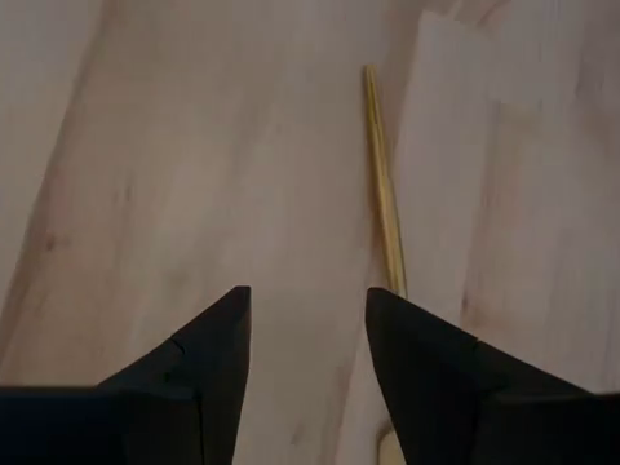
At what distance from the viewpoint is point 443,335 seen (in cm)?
7.8

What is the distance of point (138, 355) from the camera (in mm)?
157

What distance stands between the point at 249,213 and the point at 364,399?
0.09 metres

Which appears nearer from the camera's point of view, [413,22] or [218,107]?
[218,107]

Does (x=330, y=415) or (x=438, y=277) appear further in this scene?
(x=438, y=277)

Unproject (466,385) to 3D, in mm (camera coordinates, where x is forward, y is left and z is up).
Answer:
(63, -23, -23)

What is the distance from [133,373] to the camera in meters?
0.06

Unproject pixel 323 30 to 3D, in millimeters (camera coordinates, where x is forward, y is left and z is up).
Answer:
(198, -6, 95)

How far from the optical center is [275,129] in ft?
0.61

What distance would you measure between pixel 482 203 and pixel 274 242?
4.19 inches

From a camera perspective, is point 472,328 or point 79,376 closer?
point 79,376

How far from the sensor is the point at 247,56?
18.5 centimetres

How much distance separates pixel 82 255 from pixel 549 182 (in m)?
0.23

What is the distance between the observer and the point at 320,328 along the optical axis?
0.18 metres

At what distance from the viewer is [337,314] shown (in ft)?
0.60

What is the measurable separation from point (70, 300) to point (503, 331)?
0.632ft

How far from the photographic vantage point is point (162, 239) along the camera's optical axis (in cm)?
16.5

